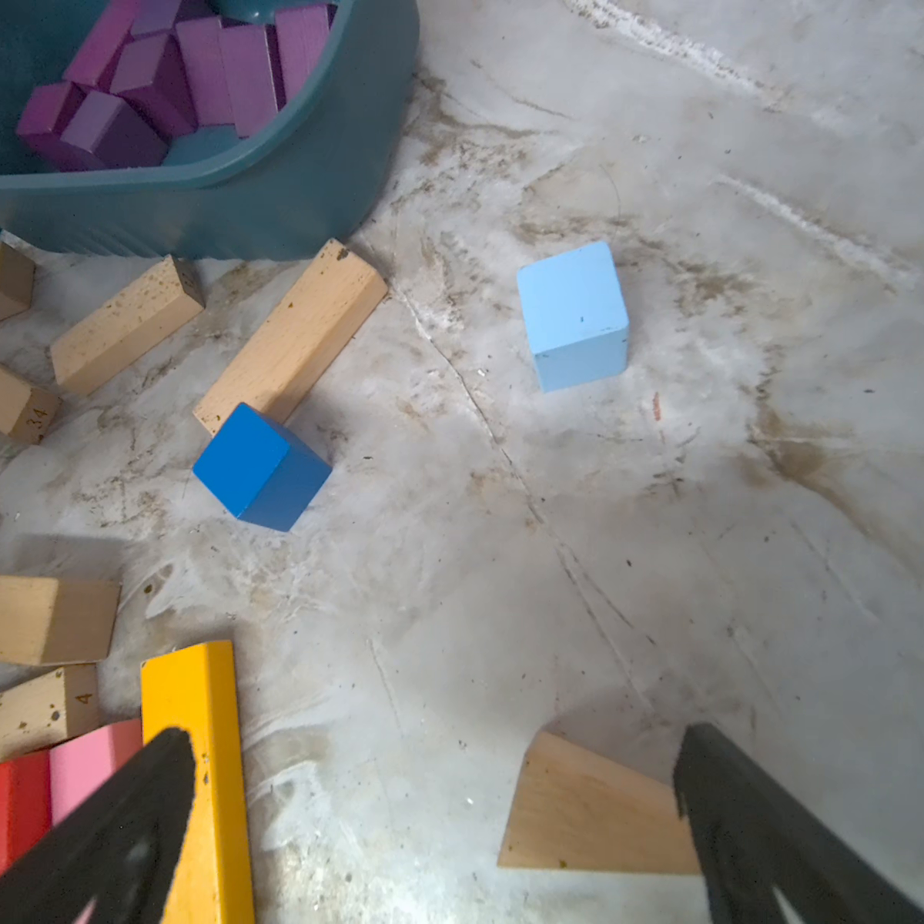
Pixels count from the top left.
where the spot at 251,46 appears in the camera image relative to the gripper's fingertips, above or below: above
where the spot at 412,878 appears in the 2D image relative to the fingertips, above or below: below
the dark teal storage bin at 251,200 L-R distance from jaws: left 7.1 centimeters
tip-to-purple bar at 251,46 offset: left 9.2 centimeters, up 14.2 centimeters, forward 23.9 centimeters
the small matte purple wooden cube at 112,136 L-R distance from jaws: left 16.5 centimeters
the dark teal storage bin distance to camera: 19.1 centimeters
